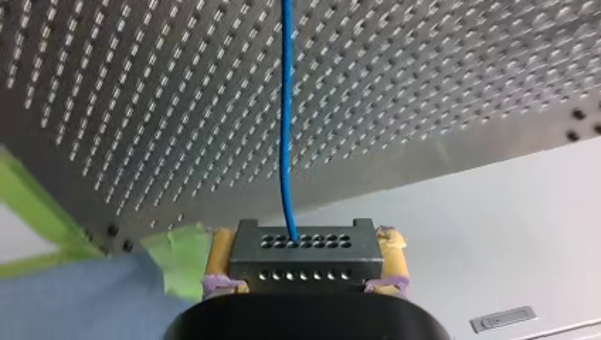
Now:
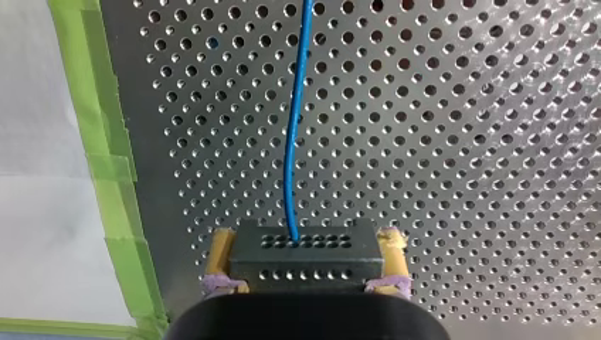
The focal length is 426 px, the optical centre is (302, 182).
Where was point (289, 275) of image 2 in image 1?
moved
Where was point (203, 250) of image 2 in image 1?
[84, 155]
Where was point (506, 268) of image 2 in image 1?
[394, 88]
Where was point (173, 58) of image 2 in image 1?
out of view
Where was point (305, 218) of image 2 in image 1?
[177, 91]
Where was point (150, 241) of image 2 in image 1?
[24, 162]
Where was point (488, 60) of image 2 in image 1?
out of view
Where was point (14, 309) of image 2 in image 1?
out of view
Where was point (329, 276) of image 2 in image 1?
moved
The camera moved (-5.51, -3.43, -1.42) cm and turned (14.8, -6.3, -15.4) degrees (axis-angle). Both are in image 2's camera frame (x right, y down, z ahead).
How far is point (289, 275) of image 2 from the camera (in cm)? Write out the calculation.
Same point in image 1: it moved, so can't triangulate
Depth ≈ 11.0 cm
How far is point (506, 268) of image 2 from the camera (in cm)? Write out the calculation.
Same point in image 1: (394, 88)
Lens distortion: small
Without the rotation = (394, 88) rotated by (-14.8, 6.3, 15.4) degrees = (450, 232)
Disparity in x = 450 - 506 = -56 px
Pixels from centre = 450 - 302 = 148 px
Depth = (focal length · move right - pixels from centre · move ahead) / disparity = (426 · (-5.51) - 148 · (-1.42)) / (-56) = (-2347.26 - (-210.16)) / (-56) = -2137.1 / (-56) = 38.2 cm
